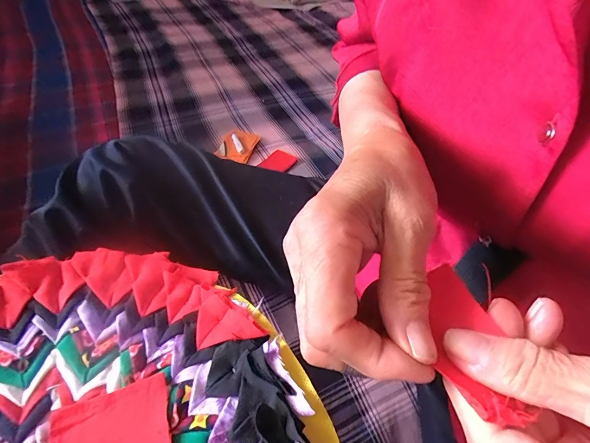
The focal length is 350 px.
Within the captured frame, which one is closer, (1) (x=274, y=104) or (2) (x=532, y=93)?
(2) (x=532, y=93)

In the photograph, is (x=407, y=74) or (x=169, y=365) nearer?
(x=169, y=365)

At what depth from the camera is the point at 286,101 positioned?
801 mm

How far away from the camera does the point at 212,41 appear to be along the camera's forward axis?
40.26 inches

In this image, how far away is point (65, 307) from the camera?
20.8 cm

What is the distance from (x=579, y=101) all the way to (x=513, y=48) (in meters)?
0.05

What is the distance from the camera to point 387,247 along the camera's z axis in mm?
160

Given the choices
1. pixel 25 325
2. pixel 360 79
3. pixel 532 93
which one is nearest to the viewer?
pixel 532 93

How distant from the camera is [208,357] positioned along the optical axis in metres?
0.18

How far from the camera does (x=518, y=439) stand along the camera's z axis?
12.5 centimetres

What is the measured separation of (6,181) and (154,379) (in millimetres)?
659

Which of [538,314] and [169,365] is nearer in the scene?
[538,314]

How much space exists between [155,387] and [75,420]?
39mm

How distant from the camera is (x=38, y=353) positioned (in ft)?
0.63

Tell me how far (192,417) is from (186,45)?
107.6 centimetres

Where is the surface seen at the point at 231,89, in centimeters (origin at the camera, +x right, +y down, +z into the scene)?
(-15.0, -30.9, 81.1)

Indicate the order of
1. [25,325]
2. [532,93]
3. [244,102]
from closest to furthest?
[532,93], [25,325], [244,102]

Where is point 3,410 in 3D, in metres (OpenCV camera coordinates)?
(-0.146, 0.095, 0.173)

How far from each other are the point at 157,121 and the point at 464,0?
671 mm

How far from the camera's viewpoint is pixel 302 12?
1.10 m

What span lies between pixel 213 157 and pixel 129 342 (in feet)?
0.95

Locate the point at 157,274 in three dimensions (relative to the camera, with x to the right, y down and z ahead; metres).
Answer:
(-0.087, 0.033, 0.219)

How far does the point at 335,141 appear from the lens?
69.9 centimetres
